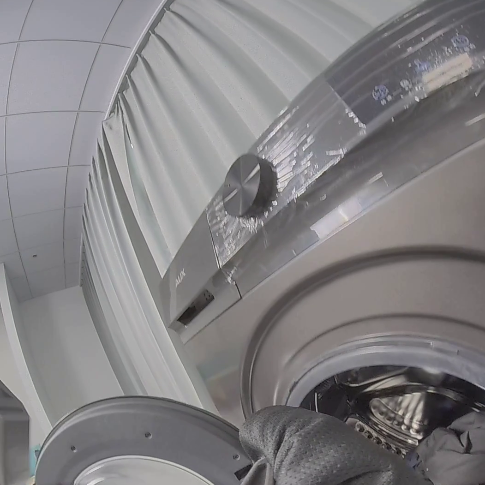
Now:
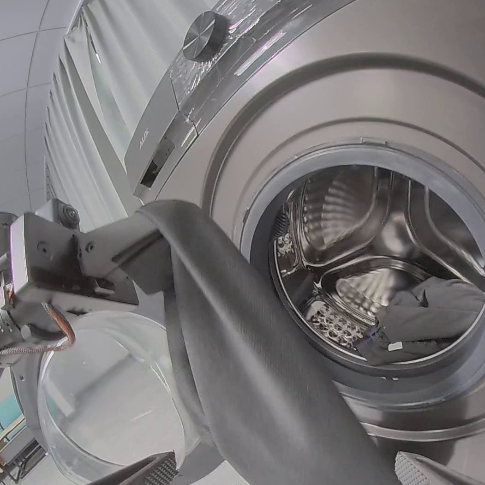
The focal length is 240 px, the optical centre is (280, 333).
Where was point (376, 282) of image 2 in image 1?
[411, 403]
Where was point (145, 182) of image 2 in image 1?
[182, 320]
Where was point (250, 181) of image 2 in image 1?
[298, 354]
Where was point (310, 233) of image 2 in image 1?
hidden
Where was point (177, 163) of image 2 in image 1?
[216, 316]
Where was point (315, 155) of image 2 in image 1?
[374, 351]
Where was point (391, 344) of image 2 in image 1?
out of view
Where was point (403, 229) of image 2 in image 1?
hidden
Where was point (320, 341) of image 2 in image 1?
hidden
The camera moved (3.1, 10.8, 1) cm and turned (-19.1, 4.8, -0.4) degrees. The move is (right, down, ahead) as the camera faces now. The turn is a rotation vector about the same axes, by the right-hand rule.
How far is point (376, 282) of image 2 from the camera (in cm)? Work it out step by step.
Same point in image 1: (411, 403)
Lens distortion: too large to triangulate
Depth by eye ≈ 53.6 cm
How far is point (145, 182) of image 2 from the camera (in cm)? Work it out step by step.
Same point in image 1: (182, 320)
Lens distortion: too large to triangulate
Depth by eye ≈ 32.1 cm
